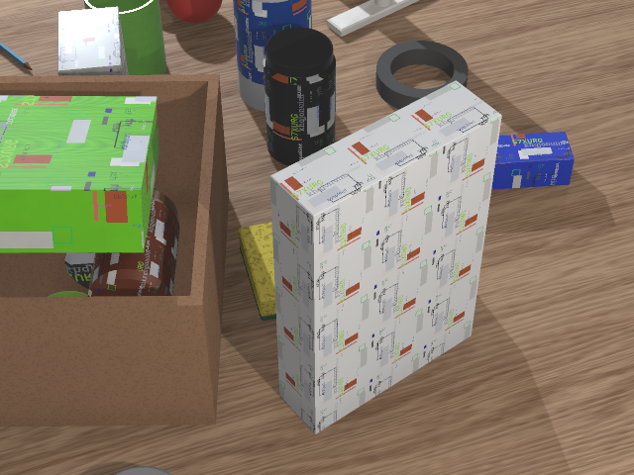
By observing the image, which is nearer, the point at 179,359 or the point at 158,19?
the point at 179,359

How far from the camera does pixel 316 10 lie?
1.555 m

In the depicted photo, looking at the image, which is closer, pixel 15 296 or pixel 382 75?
pixel 15 296

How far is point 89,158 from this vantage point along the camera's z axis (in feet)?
3.392

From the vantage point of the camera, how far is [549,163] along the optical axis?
51.28 inches

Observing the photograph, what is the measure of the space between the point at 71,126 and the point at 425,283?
35.0 cm

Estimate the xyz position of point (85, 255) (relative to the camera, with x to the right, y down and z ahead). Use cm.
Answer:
(-22.4, 1.8, 116.8)

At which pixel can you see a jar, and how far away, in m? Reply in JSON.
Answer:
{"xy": [299, 94], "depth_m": 1.266}

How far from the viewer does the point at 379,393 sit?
113.4cm

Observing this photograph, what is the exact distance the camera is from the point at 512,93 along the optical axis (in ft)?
4.718

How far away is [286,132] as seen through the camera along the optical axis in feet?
4.291

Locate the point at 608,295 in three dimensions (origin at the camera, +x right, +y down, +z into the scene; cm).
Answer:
(29.5, 5.9, 121.8)

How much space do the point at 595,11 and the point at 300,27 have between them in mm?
433

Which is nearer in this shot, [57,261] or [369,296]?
[369,296]

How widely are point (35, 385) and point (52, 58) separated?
55.4 cm

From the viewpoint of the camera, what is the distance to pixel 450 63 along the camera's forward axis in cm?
144.7

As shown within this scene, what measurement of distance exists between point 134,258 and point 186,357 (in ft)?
0.318

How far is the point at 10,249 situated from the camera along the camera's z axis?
100.2 centimetres
